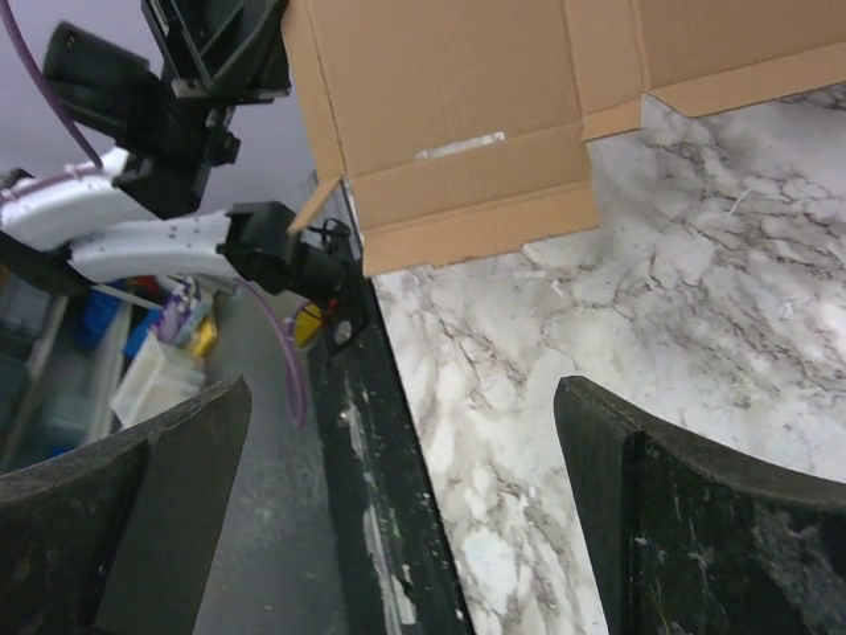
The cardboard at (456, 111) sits 17.6 cm from the gripper's fingertips.
